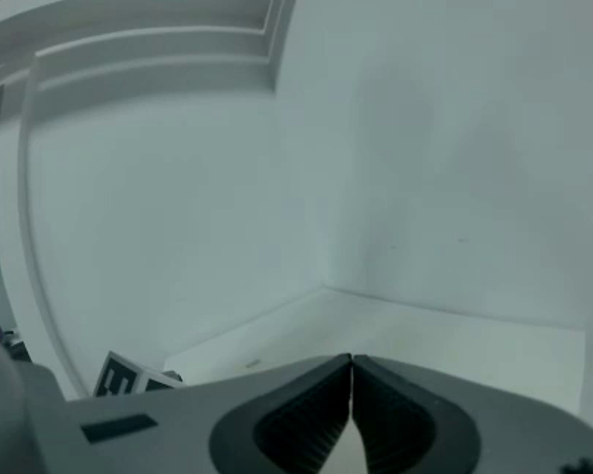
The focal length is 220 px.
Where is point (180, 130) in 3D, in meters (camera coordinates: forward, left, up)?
(0.709, 0.405, 0.354)

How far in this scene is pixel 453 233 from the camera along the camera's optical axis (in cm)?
35.0

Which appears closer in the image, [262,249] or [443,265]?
[443,265]

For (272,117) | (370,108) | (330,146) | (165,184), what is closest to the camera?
(370,108)

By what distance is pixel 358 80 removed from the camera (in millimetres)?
455

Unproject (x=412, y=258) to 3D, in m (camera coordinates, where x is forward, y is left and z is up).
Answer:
(0.455, -0.261, -0.049)

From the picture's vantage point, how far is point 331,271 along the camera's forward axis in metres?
0.78

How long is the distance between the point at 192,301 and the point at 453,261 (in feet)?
2.43

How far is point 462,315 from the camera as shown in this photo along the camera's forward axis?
36.4 centimetres

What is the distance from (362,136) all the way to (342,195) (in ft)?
0.59

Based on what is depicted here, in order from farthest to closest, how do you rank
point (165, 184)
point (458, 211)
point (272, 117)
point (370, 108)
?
point (272, 117) → point (165, 184) → point (370, 108) → point (458, 211)

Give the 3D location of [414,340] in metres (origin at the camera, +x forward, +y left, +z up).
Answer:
(0.360, -0.218, -0.203)

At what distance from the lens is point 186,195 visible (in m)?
0.71

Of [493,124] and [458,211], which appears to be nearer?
[493,124]

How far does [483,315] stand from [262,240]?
69.8cm

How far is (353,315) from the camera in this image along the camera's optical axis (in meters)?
0.56

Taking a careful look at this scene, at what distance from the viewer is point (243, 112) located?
2.639 feet

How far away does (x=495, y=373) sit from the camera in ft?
0.67

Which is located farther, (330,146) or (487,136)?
(330,146)

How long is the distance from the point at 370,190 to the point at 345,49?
37.6cm

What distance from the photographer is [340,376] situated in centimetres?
9.1

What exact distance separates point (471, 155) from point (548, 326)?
1.093ft

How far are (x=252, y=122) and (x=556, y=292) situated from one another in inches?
39.30
